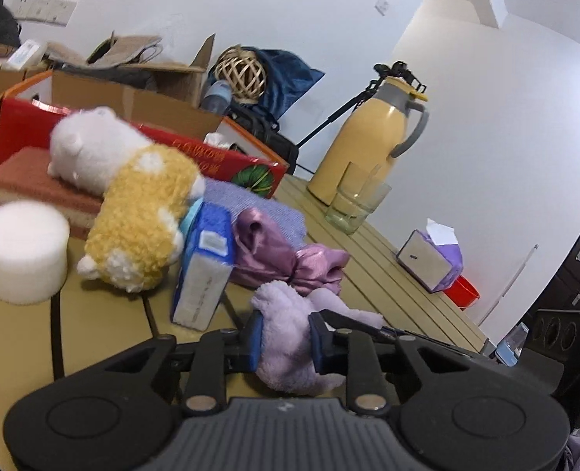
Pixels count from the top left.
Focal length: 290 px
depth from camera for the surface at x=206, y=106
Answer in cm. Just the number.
63.0

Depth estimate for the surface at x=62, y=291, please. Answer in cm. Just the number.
12.7

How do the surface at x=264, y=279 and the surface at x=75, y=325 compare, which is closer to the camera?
surface at x=75, y=325

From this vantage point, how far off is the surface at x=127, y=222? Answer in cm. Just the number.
13.7

